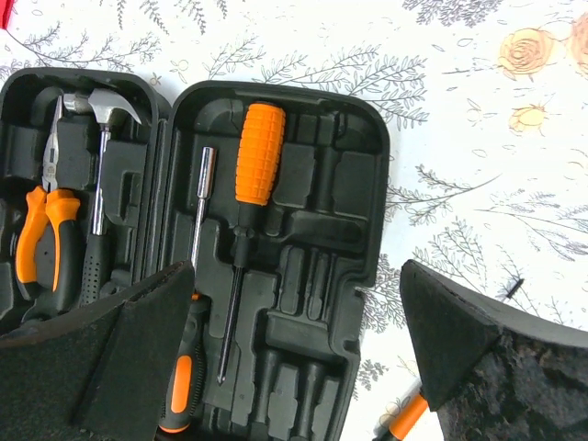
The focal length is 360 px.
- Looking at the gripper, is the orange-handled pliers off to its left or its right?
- left
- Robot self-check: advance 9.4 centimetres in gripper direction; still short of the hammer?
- yes
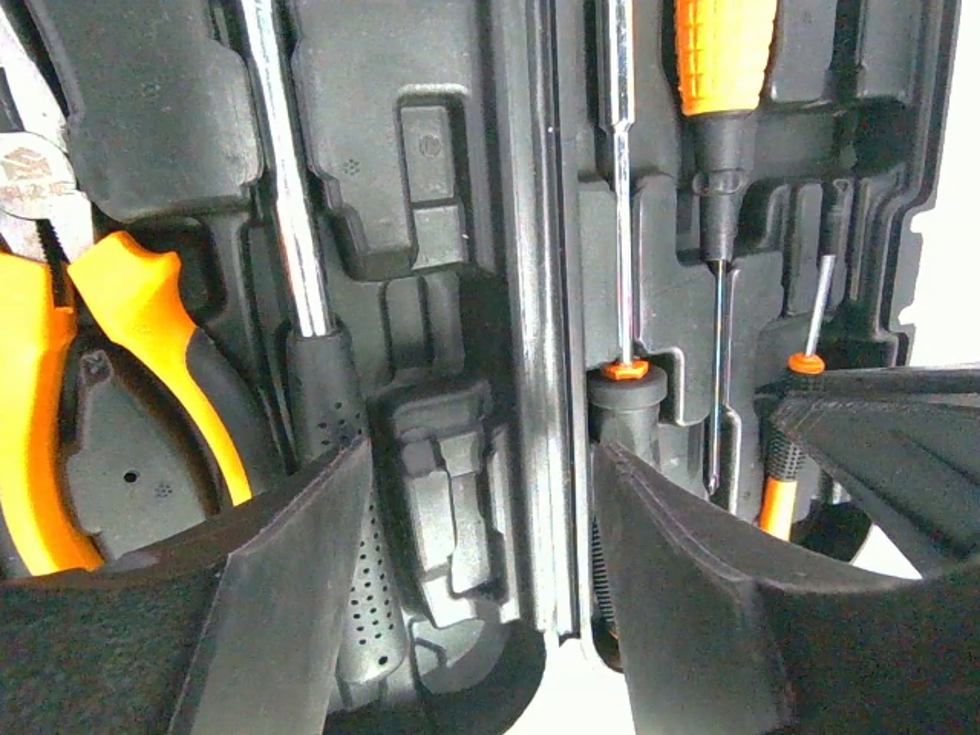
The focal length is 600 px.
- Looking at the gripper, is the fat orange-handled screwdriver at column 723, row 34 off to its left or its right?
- right
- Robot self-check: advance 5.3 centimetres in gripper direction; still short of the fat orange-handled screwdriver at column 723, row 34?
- yes
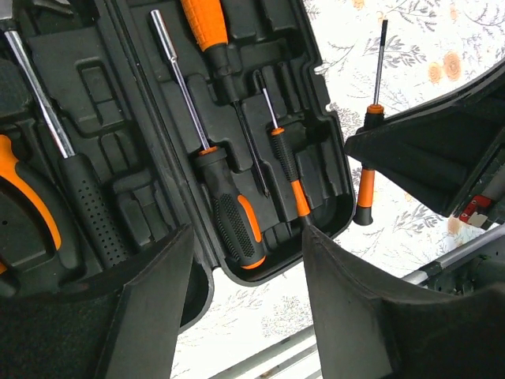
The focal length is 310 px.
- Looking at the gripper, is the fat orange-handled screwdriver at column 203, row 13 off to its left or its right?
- left
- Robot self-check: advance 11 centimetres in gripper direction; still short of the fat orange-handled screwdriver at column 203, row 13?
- yes
